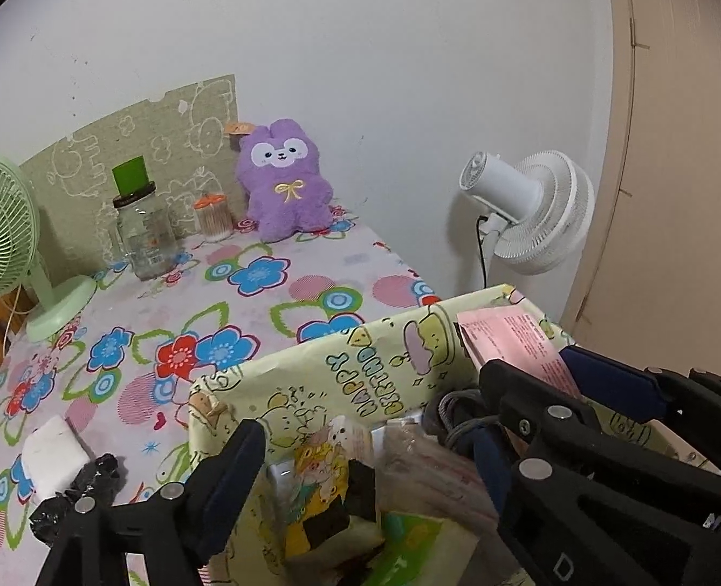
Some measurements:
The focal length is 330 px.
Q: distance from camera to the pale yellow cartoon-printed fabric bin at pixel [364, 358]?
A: Around 0.174 m
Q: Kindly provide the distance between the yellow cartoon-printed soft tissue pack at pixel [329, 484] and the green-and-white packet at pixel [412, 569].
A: Around 0.060 m
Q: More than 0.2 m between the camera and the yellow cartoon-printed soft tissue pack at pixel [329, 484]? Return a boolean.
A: False
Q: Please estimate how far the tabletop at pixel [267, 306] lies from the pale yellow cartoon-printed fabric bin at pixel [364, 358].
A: Around 0.219 m
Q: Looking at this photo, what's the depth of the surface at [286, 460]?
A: Around 0.191 m
